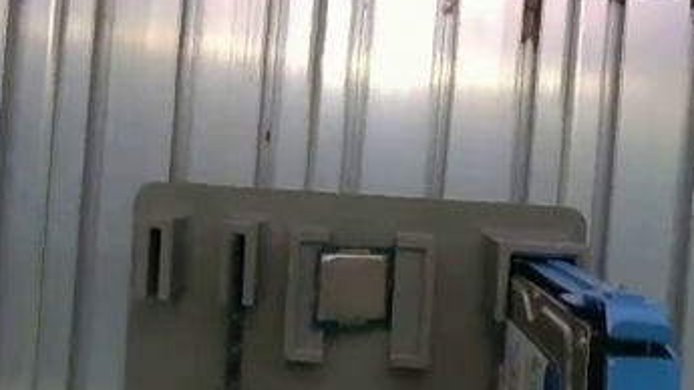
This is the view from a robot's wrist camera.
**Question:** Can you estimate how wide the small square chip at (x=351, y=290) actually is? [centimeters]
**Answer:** roughly 3.1 centimeters

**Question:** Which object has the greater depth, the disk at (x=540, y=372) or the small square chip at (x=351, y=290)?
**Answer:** Farther: the small square chip

